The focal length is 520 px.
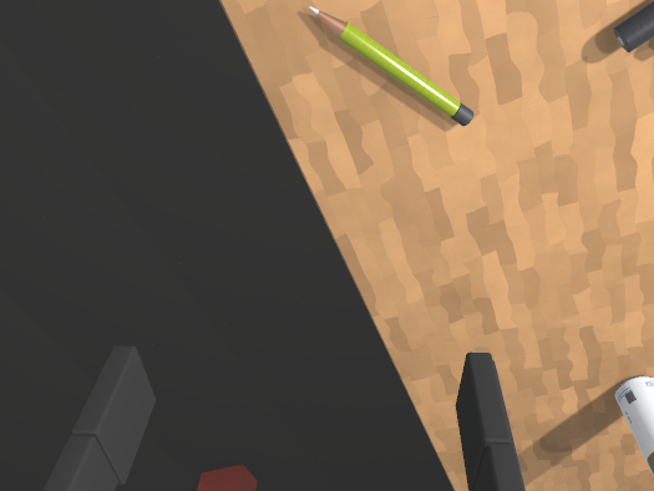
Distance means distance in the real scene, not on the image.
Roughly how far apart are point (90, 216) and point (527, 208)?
148.4cm

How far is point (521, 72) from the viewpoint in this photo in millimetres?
388

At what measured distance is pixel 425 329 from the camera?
556 mm

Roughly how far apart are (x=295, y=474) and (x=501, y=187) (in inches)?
92.31

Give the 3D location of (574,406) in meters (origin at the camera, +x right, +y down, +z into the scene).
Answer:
(0.304, 0.198, 0.627)

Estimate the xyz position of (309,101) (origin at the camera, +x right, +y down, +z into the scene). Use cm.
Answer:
(-1.3, -11.3, 41.0)

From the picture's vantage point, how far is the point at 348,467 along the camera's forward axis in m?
2.44

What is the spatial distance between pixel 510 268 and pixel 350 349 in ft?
4.93

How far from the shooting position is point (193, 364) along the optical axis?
2036 millimetres

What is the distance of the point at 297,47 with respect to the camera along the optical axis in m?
0.39

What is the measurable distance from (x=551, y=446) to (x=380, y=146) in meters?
0.50

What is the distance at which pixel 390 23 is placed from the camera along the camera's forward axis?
1.220 ft

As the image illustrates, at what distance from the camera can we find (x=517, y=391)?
61.3cm

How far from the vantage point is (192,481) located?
2547 millimetres

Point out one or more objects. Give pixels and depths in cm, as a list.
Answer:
- marker (396,67): 37.8 cm
